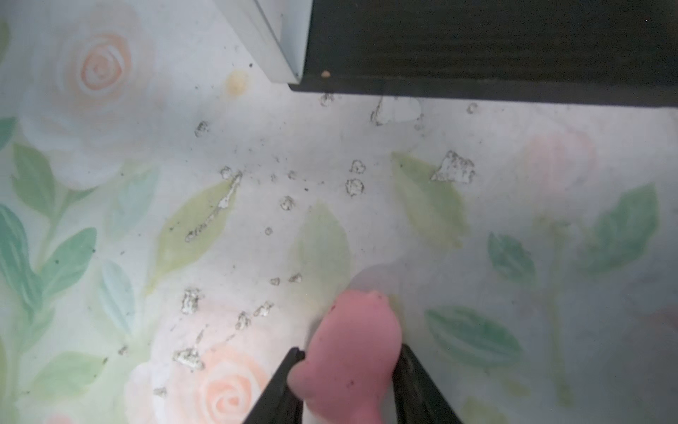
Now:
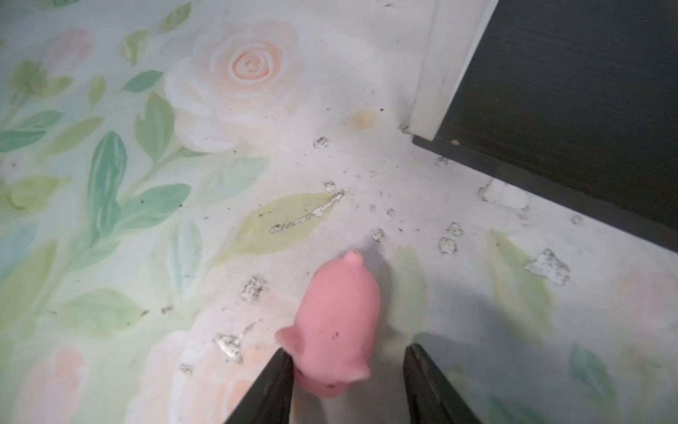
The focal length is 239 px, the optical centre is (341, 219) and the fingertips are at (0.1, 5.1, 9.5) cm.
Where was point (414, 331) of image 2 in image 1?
[345, 280]
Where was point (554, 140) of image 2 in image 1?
[426, 28]
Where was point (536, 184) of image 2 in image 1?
[423, 87]
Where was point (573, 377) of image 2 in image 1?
[493, 264]
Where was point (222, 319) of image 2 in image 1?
[173, 338]
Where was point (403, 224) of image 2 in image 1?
[307, 182]
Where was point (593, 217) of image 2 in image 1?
[487, 98]
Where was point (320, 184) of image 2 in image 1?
[216, 174]
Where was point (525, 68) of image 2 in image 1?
out of view
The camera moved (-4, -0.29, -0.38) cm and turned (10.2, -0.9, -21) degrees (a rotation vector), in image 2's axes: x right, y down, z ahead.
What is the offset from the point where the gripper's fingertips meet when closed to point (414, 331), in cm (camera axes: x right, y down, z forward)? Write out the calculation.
In image 1: (345, 280)
Lens distortion: small
With the camera's turn undone = (345, 280) rotated by (-10.2, 0.9, 21) degrees = (317, 325)
Shift in x = 317 − 414 = -97 px
Pixels from centre = 317 − 341 = -24 px
Depth = (focal length × move right − pixels from centre × move ahead) / shift = (239 × (-4) − (-24) × (-0.38)) / (-97) = (-956 − 9.12) / (-97) = -965.12 / (-97) = 9.9 cm
Right of the camera ≈ 3.0 cm
Down from the camera ≈ 4.4 cm
Offset = (right, down, depth) − fingertips = (3.0, 4.4, 9.9) − (0.1, 5.1, 9.5) = (2.9, -0.7, 0.4) cm
Between the fingers? maybe
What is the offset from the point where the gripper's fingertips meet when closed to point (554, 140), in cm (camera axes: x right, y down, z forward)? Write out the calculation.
In image 1: (426, 28)
Lens distortion: small
With the camera's turn undone = (426, 28) rotated by (-10.2, 0.9, 21) degrees = (471, 126)
Shift in x = 471 − 554 = -83 px
Pixels from centre = 471 − 341 = 130 px
Depth = (focal length × move right − pixels from centre × move ahead) / shift = (239 × (-4) − 130 × (-0.38)) / (-83) = (-956 − (-49.4)) / (-83) = -906.6 / (-83) = 10.9 cm
Right of the camera ≈ 9.8 cm
Down from the camera ≈ -3.4 cm
Offset = (right, down, depth) − fingertips = (9.8, -3.4, 10.9) − (0.1, 5.1, 9.5) = (9.7, -8.5, 1.4) cm
Between the fingers? no
